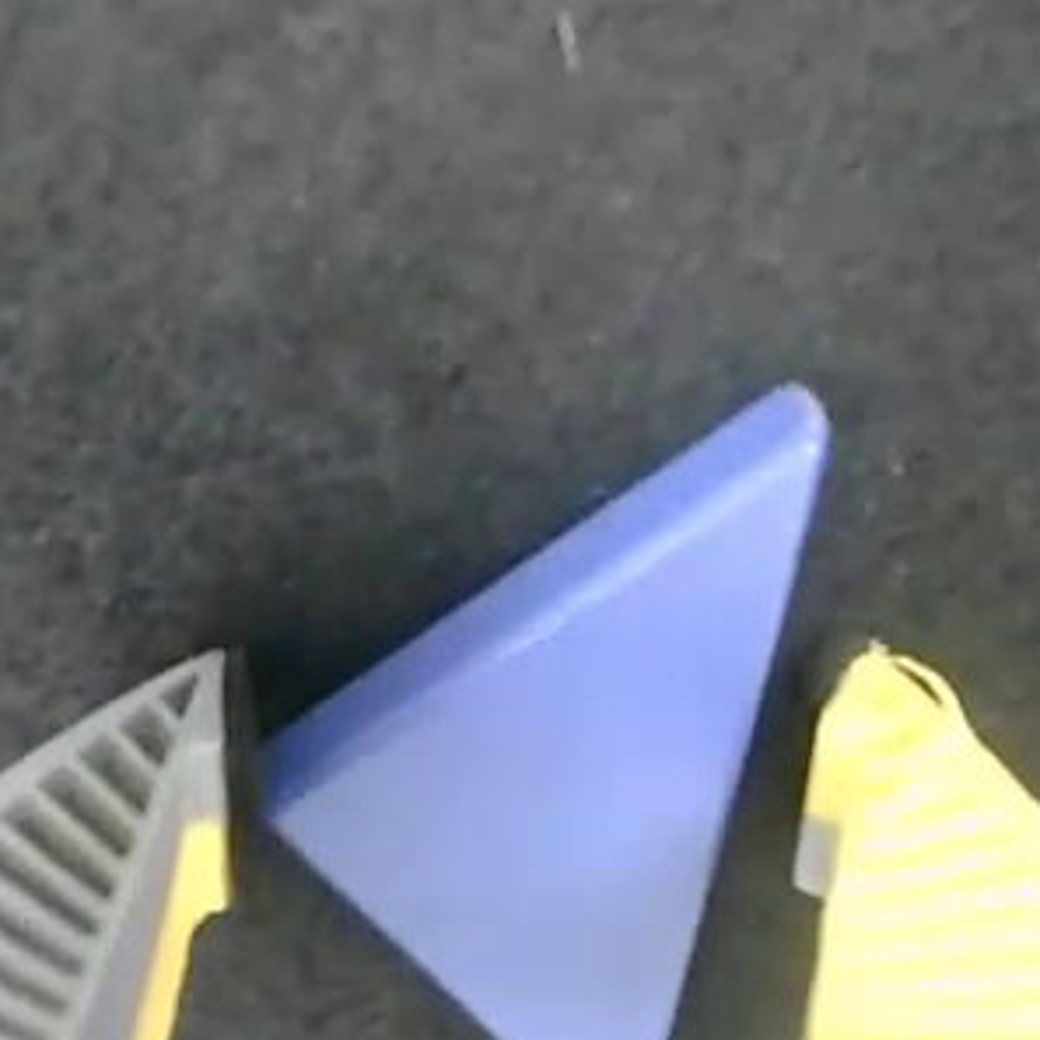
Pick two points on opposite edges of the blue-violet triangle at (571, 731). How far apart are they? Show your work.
Actual size: about 2.8 cm
Edge pixels: (363, 673), (737, 777)
Size in the image = sqrt((737 - 363)^2 + (777 - 673)^2) = 388 px
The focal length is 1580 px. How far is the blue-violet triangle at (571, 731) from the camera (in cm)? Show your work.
Distance from the camera = focal length * actual size / size in the image = 1580 * 2.8 / 388 = 11.4 cm
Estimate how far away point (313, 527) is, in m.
0.114
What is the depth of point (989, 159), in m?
0.103
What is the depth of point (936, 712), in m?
0.112
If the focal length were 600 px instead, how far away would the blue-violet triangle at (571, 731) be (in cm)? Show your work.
Distance from the camera = focal length * actual size / size in the image = 600 * 2.8 / 388 = 4.3 cm
